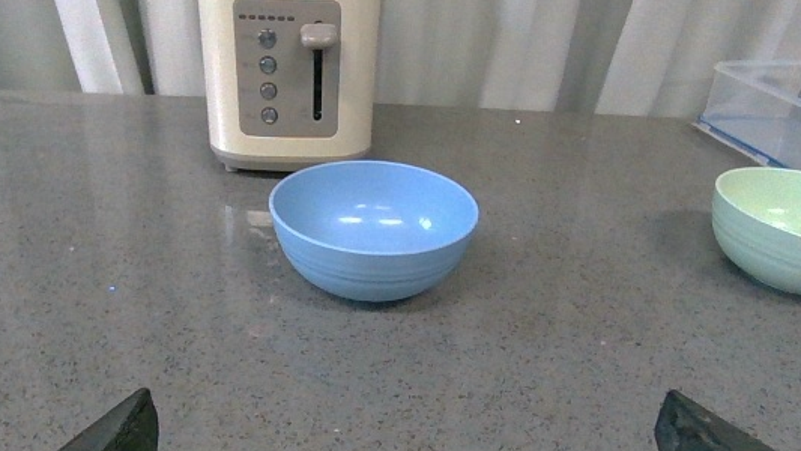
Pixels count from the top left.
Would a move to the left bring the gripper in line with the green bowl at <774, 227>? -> nope
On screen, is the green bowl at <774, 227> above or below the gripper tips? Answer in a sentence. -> The green bowl at <774, 227> appears above the gripper tips in the picture.
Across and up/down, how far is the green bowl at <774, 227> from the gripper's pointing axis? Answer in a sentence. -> The gripper should go 0.27 m to the right and 0.09 m down.
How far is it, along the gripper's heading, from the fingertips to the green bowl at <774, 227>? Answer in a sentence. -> The fingertips would draw level with the green bowl at <774, 227> after a forward move of 0.28 m.
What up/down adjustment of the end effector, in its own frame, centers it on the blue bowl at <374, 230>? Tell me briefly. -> Move the gripper 0.12 m down.
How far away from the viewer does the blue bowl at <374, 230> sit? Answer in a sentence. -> Relative to the camera, the blue bowl at <374, 230> sits at a depth of 0.44 m.
